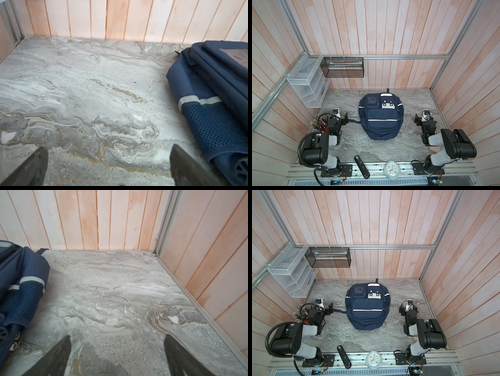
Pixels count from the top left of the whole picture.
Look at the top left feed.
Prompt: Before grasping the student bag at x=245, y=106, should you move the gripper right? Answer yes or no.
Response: yes

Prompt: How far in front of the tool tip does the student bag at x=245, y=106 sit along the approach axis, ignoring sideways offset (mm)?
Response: 73 mm more.

